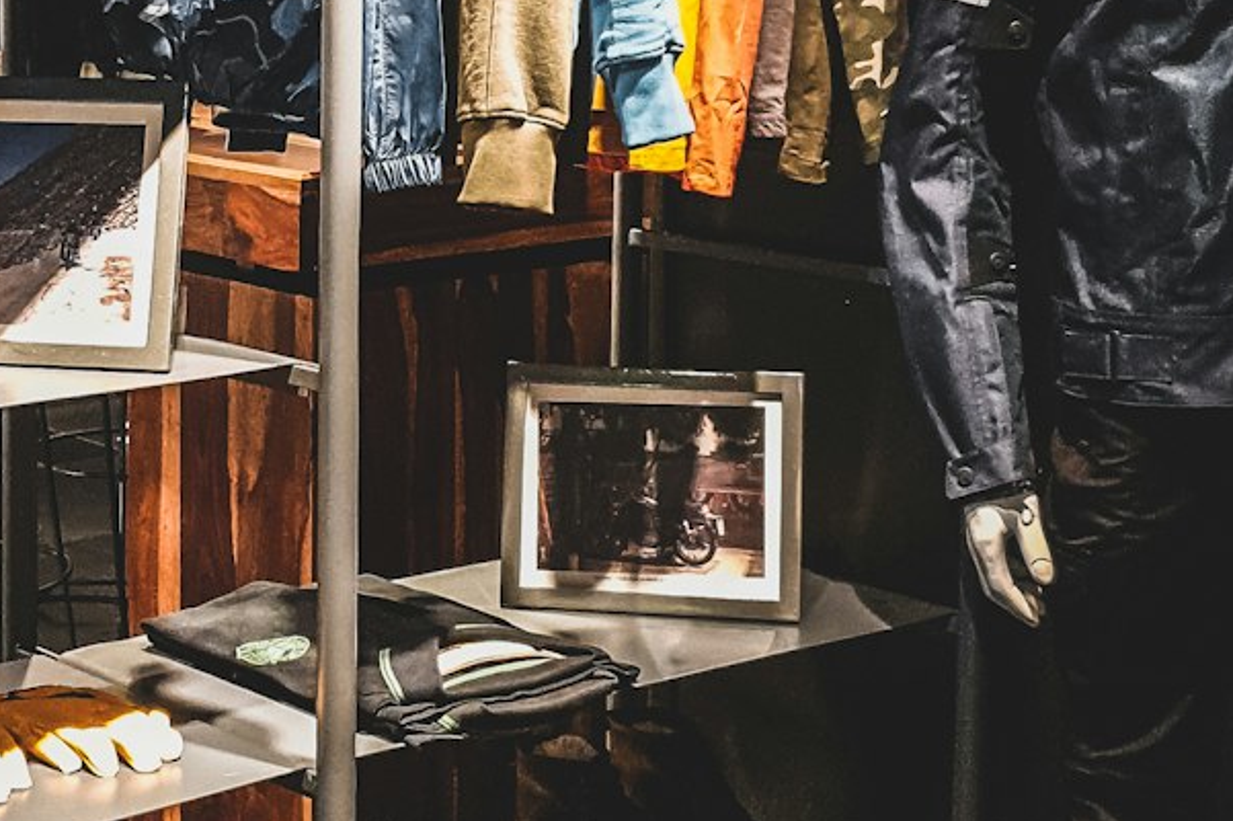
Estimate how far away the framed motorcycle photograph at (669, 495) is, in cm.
297.9
